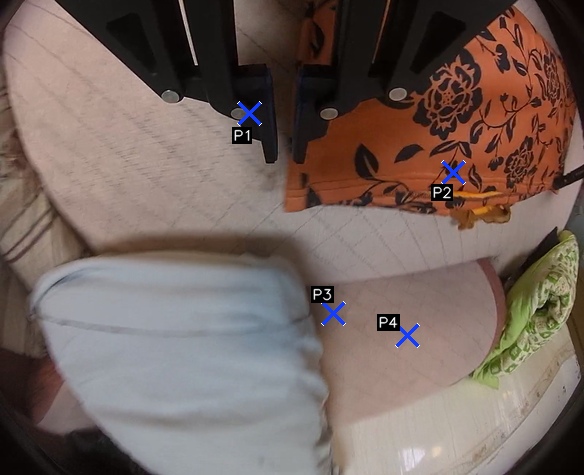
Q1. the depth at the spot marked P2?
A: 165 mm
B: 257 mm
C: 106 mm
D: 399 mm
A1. A

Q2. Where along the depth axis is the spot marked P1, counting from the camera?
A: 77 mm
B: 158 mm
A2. A

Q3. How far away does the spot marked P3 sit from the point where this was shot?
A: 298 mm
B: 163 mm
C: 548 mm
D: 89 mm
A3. A

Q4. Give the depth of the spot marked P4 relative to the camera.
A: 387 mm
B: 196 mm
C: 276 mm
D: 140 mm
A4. C

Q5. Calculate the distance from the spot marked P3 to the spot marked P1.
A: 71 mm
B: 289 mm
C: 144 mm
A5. B

